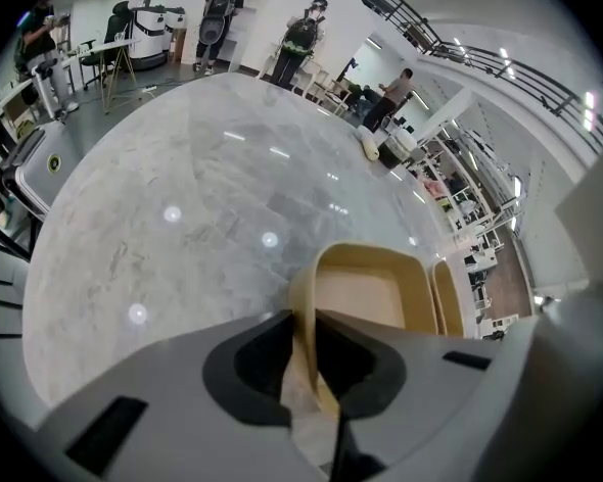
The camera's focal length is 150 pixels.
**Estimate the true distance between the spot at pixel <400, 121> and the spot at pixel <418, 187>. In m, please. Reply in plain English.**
It's about 4.164 m.

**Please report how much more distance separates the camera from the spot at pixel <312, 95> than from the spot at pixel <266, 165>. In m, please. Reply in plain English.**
I'd say 2.206 m.

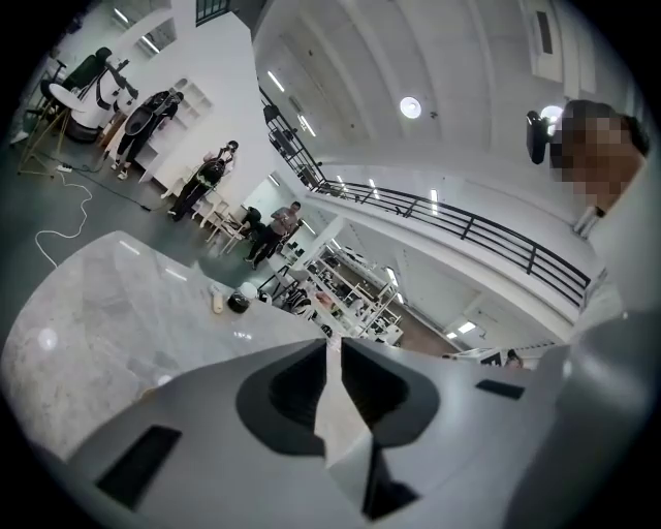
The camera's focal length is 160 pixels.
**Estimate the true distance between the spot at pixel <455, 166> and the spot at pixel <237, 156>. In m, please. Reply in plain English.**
It's about 4.531 m.

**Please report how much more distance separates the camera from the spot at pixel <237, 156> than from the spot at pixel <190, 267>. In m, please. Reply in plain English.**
I'd say 0.995 m.

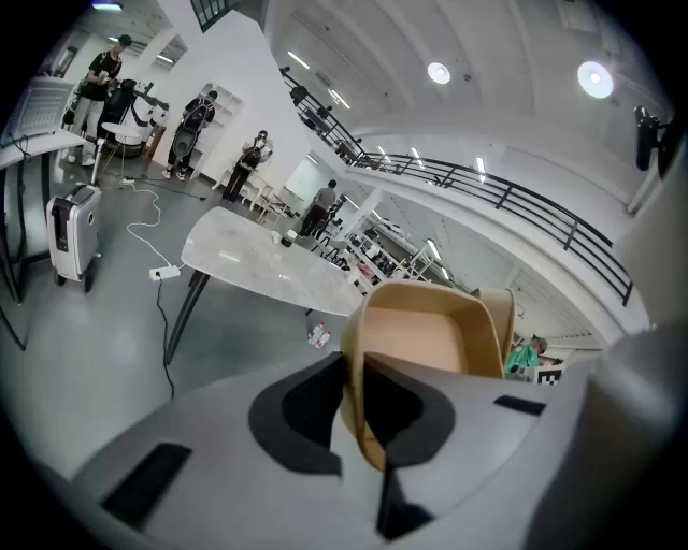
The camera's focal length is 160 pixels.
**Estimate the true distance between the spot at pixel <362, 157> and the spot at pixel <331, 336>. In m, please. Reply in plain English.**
It's about 6.109 m.

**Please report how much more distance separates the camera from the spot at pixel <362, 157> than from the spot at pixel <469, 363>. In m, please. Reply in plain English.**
I'd say 5.022 m.

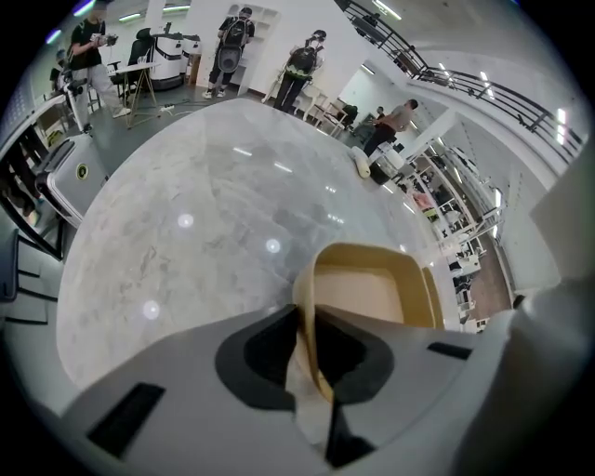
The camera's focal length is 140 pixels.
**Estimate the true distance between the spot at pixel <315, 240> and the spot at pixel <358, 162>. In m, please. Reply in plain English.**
It's about 0.336 m.

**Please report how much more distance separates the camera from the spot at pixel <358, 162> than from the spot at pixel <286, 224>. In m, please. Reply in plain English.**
I'd say 0.200 m.

